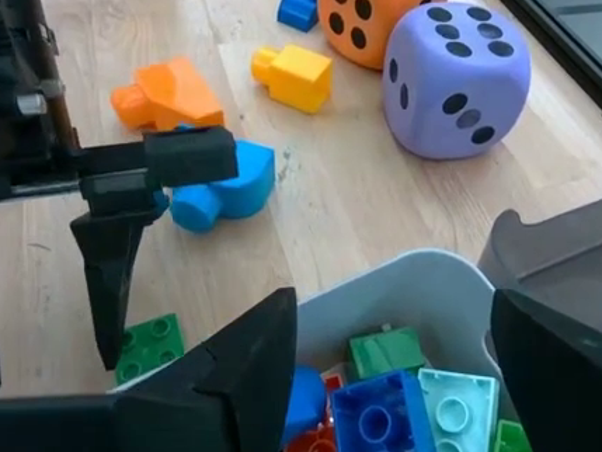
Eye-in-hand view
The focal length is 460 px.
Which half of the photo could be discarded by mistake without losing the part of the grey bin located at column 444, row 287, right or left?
Left.
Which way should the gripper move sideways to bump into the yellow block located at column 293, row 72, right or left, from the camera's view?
Left.
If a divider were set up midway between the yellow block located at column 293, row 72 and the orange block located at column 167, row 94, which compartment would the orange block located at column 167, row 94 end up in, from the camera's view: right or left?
Left.
